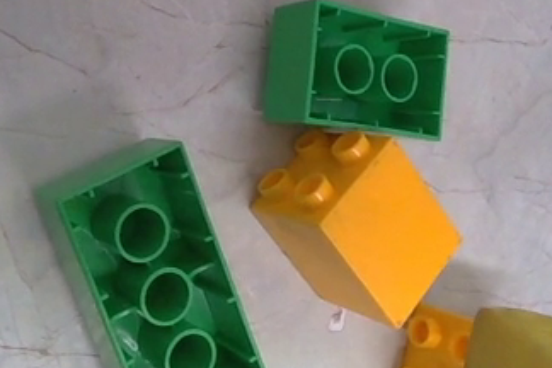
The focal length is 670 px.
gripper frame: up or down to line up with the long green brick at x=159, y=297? down
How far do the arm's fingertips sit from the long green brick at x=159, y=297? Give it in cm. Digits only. 6.4
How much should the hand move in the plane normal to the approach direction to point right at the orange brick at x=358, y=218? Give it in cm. right 4.0 / down 2.7
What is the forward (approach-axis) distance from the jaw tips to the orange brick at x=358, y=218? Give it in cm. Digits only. 6.5
